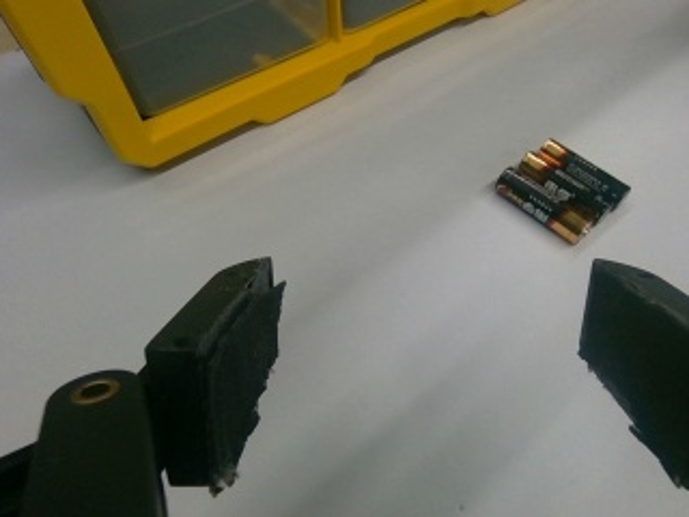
1. Which object lies further away from the lens, point x=13, y=182 or point x=119, y=72? Return JSON.
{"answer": "point x=13, y=182"}
2. Which object lies further away from the lens, point x=517, y=386 or the batteries at x=560, y=190? Return JSON.
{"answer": "batteries at x=560, y=190"}
3. Which object lies further away from the lens, point x=662, y=229 or point x=313, y=31? Return JSON.
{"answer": "point x=313, y=31"}
4. At what distance from the camera does point x=63, y=319 appear, in centimeters? Roughly is fine. Return JSON.
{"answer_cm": 21}
5. From the camera, how far is point x=670, y=205, in centimeters? Roughly is fine. Return JSON.
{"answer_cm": 23}
6. How far is point x=63, y=319 located from point x=119, y=72, in centimeters? Roughly is fine. Return JSON.
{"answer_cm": 11}
7. Quick check: how far is point x=13, y=182 from the batteries at x=560, y=190, in centimeters? Roughly is fine. Return JSON.
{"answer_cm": 28}
